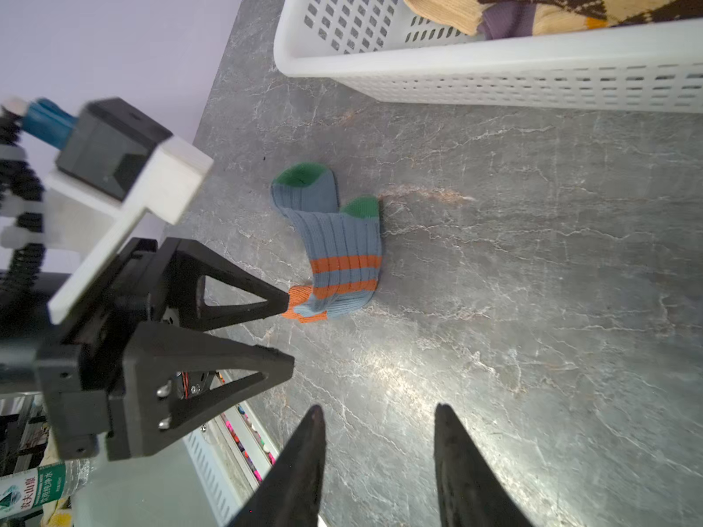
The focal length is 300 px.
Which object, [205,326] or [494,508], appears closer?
[494,508]

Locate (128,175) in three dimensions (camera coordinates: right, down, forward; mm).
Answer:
(-91, -34, 130)

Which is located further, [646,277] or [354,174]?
[354,174]

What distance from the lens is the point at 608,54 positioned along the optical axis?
101mm

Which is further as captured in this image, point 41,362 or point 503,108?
point 503,108

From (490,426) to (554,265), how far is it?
11.1 centimetres

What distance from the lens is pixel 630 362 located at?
0.509 feet

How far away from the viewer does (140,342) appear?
0.14 m

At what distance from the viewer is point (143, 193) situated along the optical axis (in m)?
0.13

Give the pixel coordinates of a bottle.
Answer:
[17, 495]

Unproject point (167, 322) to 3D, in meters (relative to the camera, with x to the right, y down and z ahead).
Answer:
(-0.112, 0.033, 0.194)

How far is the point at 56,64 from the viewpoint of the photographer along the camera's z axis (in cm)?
50.0

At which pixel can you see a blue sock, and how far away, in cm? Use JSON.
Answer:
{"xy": [341, 246], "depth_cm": 24.8}

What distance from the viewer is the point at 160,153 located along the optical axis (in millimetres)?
127

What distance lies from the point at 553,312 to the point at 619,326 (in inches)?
1.33

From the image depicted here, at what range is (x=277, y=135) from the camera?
16.40 inches

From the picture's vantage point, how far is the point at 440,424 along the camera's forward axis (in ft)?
0.28

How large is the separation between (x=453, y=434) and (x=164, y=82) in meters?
0.73

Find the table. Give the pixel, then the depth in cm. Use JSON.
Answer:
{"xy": [546, 319], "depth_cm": 18.4}

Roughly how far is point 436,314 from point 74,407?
8.24 inches
